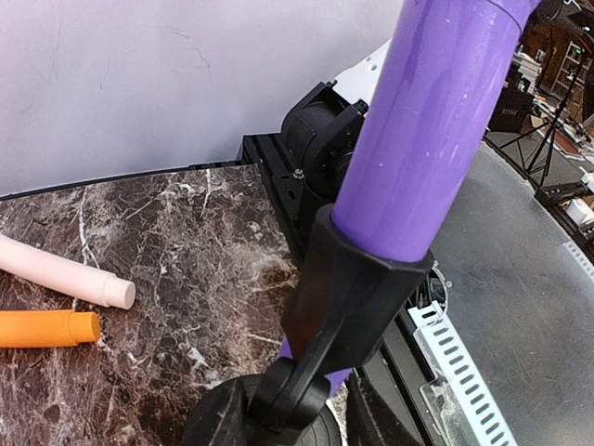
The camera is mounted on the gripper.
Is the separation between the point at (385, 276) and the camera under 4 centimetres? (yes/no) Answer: No.
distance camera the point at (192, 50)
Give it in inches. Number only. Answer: 14.3
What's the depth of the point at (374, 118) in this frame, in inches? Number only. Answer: 3.0
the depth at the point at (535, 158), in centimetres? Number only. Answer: 234.2
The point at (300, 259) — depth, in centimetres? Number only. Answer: 32.0
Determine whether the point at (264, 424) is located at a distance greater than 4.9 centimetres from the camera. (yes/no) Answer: Yes.
